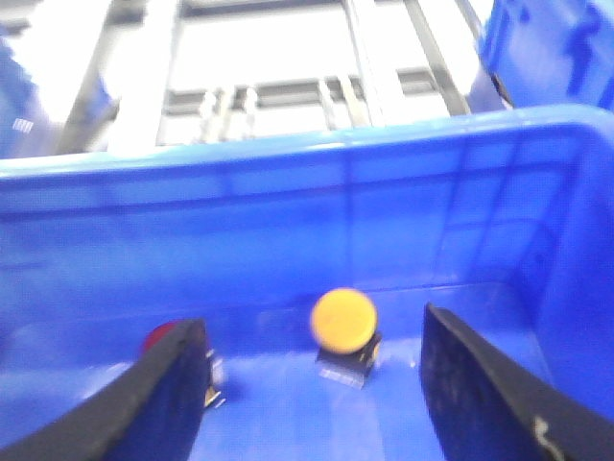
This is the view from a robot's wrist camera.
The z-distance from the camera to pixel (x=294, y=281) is 0.350 meters.
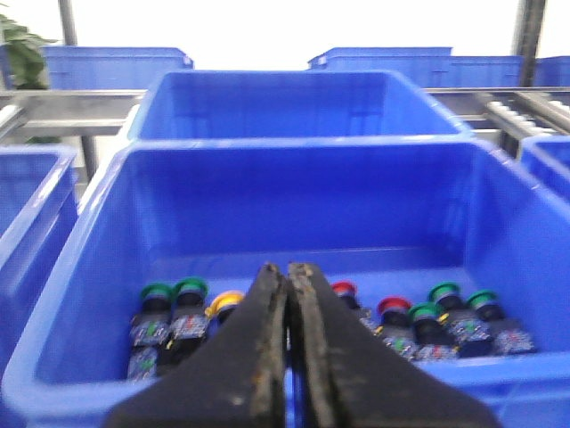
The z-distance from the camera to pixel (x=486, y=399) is 0.255 meters.
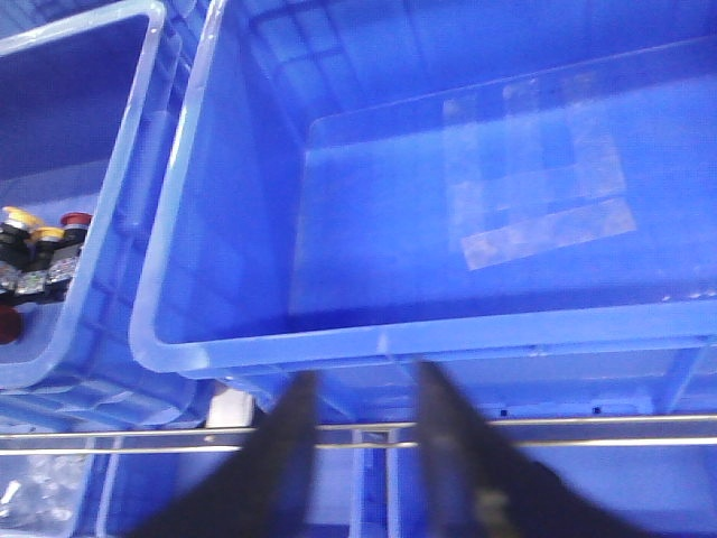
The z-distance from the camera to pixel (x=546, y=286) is 0.406 meters.
